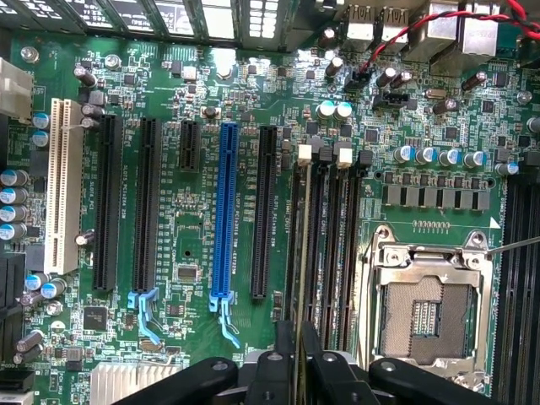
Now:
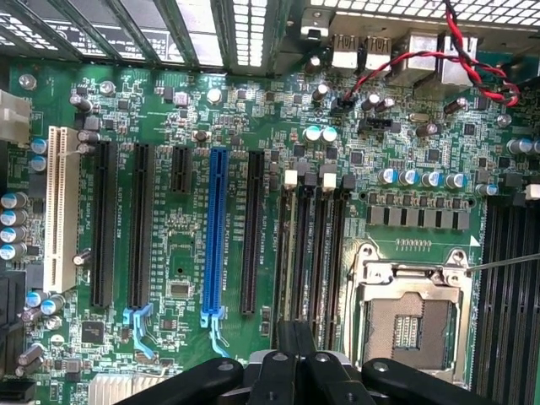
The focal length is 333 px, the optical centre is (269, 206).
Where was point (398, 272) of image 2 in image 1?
[416, 255]
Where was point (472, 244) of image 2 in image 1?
[492, 226]
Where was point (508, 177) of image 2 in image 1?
[529, 156]
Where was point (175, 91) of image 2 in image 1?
[184, 65]
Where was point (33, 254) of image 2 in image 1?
[33, 235]
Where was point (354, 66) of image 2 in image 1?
[370, 37]
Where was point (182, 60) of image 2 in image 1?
[192, 32]
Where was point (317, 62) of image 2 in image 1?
[332, 34]
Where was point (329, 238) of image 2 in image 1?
[344, 219]
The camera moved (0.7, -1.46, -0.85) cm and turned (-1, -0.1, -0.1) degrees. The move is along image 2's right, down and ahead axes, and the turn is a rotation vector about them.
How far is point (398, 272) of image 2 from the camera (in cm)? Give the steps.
Match in image 1: (416, 255)
Lens distortion: small
With the camera's turn undone = (416, 255) rotated by (1, 0.1, 0.1) degrees = (416, 249)
Disparity in y = 249 - 272 = -23 px
Pixels from centre = 249 - 206 = 43 px
Depth = (focal length * move down - pixels from centre * move ahead) / disparity = (333 * (-1.46) - 43 * (-0.85)) / (-23) = (-486.18 - (-36.55)) / (-23) = -449.63 / (-23) = 19.5 cm
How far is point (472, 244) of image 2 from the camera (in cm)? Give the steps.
Match in image 1: (492, 226)
Lens distortion: small
With the camera's turn undone = (492, 226) rotated by (1, 0.1, 0.1) degrees = (493, 221)
Disparity in y = 221 - 244 = -23 px
Pixels from centre = 221 - 206 = 15 px
Depth = (focal length * move down - pixels from centre * move ahead) / disparity = (333 * (-1.46) - 15 * (-0.85)) / (-23) = (-486.18 - (-12.75)) / (-23) = -473.43 / (-23) = 20.6 cm
